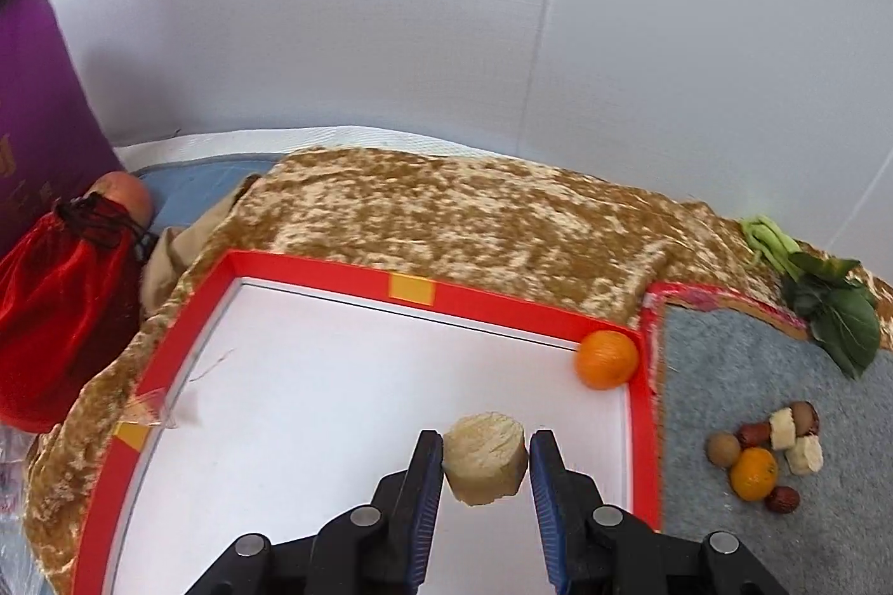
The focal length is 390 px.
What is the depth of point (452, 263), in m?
0.253
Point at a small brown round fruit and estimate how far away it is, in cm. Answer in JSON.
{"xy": [721, 447], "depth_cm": 19.7}
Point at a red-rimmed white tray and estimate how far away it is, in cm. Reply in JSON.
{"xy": [301, 375], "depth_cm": 19.4}
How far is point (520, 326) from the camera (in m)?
0.225
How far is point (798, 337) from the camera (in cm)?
26.0
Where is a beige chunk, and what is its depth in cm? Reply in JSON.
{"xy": [485, 447], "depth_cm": 11.6}
